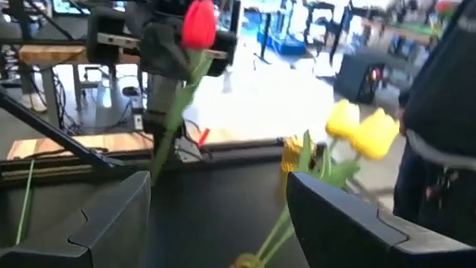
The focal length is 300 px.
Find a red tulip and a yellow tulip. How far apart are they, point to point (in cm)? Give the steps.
Red tulip: pixel (197, 34), depth ≈ 27.6 cm
Yellow tulip: pixel (377, 132), depth ≈ 30.1 cm
Offset across the image ≈ 20.2 cm
Depth offset = 30.1 - 27.6 = 2.5 cm
Total distance = sqrt(offset across the image^2 + depth offset^2) = sqrt(20.2^2 + 2.5^2) = 20.4 cm
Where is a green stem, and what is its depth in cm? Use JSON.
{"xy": [25, 207], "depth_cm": 55.6}
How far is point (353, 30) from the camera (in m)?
3.874
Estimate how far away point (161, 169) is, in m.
0.704
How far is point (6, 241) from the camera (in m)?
0.497
